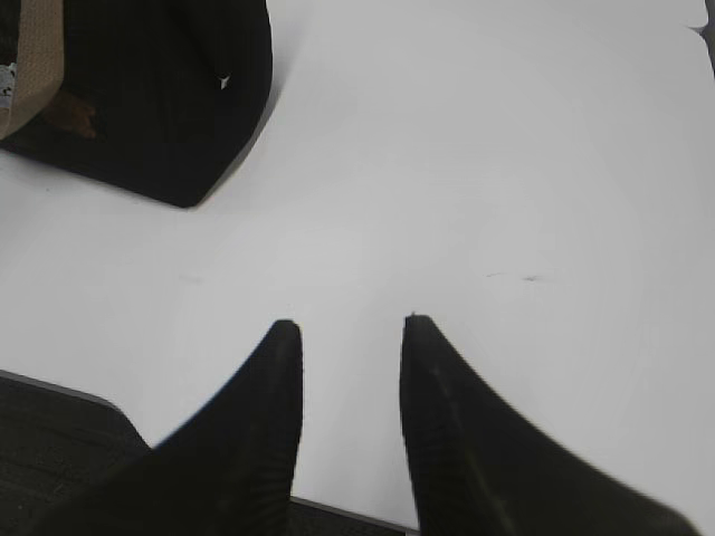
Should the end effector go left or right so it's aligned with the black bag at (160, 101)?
left

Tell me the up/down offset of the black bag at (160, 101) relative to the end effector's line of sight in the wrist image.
up 13 millimeters

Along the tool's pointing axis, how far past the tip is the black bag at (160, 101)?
264 millimeters

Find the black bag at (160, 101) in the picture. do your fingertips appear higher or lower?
lower

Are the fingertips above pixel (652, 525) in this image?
yes

